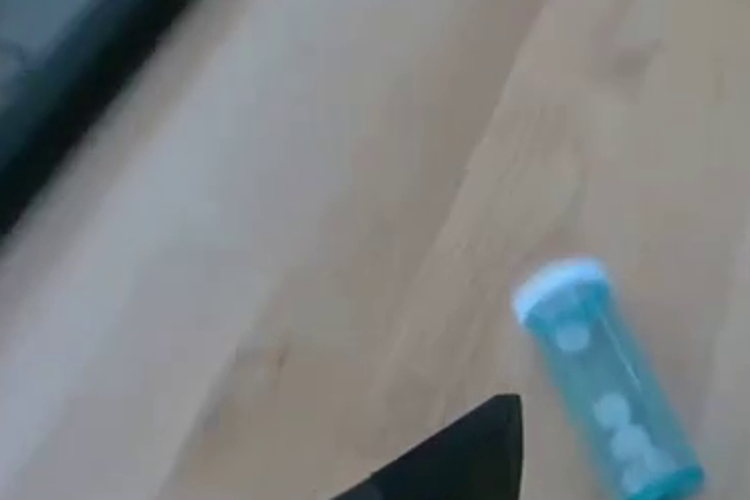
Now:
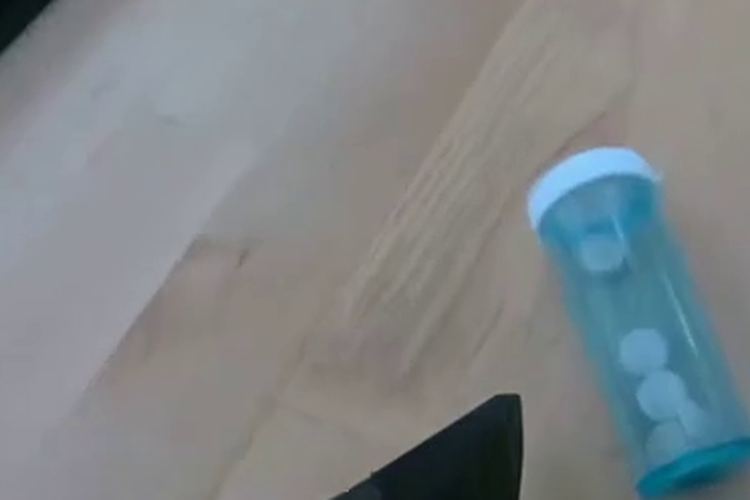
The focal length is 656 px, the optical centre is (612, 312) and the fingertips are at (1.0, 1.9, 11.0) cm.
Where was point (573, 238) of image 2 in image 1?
[550, 328]
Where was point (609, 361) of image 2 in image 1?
[587, 421]
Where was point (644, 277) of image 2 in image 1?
[606, 354]
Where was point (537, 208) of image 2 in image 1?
[522, 308]
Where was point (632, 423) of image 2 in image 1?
[609, 468]
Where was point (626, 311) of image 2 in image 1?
[596, 380]
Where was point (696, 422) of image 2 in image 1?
[656, 461]
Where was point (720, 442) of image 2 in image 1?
[676, 472]
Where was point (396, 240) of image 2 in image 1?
[410, 335]
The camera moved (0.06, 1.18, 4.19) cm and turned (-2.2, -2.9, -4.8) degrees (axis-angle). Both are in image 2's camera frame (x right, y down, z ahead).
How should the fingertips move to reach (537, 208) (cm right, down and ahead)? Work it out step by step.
In image 1: (522, 308)
Lens distortion: small
With the camera's turn undone = (522, 308) rotated by (2.2, 2.9, 4.8) degrees = (557, 277)
Parallax in y = 277 - 208 = 69 px
Pixels from centre = 277 - 312 = -35 px
Depth = (focal length × move down - pixels from centre × move ahead) / parallax = (656 × 1.18 - (-35) × 4.19) / 69 = (774.08 - (-146.65)) / 69 = 920.73 / 69 = 13.3 cm
Right of the camera = (x - centre x) × depth / focal length = (537 - 612) × 13.3 / 656 = -1.5 cm
Down from the camera = (y - centre y) × depth / focal length = (208 - 312) × 13.3 / 656 = -2.1 cm
Offset = (right, down, depth) - fingertips = (-1.5, -2.1, 13.3) - (1.0, 1.9, 11.0) = (-2.5, -4.0, 2.3) cm
Between the fingers? no
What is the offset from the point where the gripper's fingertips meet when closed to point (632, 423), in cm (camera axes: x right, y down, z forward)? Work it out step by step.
In image 1: (609, 468)
Lens distortion: small
With the camera's turn undone = (609, 468) rotated by (2.2, 2.9, 4.8) degrees = (630, 442)
Parallax in y = 442 - 423 = 19 px
Pixels from centre = 442 - 312 = 130 px
Depth = (focal length × move down - pixels from centre × move ahead) / parallax = (656 × 1.18 - 130 × 4.19) / 19 = (774.08 - 544.7) / 19 = 229.38 / 19 = 12.1 cm
Right of the camera = (x - centre x) × depth / focal length = (632 - 612) × 12.1 / 656 = 0.4 cm
Down from the camera = (y - centre y) × depth / focal length = (423 - 312) × 12.1 / 656 = 2.0 cm
Offset = (right, down, depth) - fingertips = (0.4, 2.0, 12.1) - (1.0, 1.9, 11.0) = (-0.6, 0.1, 1.1) cm
Between the fingers? maybe
